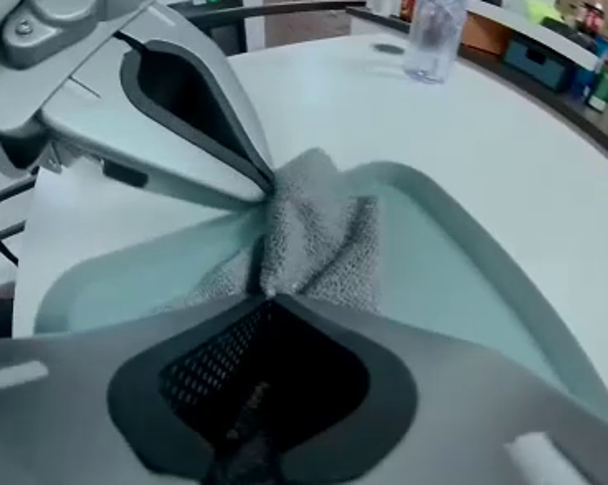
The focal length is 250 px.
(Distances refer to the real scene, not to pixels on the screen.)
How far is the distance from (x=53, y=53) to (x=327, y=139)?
0.18 meters

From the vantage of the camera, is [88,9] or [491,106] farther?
[491,106]

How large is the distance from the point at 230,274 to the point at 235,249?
0.01 m

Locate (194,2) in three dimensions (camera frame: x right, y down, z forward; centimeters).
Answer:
(-167.8, -365.6, 245.7)

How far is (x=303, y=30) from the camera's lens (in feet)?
9.00

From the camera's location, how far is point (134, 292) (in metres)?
0.12

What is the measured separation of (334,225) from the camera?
0.14 metres

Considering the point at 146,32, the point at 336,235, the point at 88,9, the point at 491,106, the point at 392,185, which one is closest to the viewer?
the point at 88,9

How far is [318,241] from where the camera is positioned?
13.7 centimetres

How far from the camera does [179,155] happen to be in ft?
0.28

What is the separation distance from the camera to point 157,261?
0.399 ft

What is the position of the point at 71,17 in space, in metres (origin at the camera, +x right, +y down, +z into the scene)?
(-0.078, -0.070, 0.039)

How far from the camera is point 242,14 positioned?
1.714 feet

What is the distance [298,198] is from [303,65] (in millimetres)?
240

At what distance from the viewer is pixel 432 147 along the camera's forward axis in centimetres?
19.0

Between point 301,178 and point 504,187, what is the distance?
0.538 ft

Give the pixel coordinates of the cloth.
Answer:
(318, 236)

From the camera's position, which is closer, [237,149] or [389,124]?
[237,149]
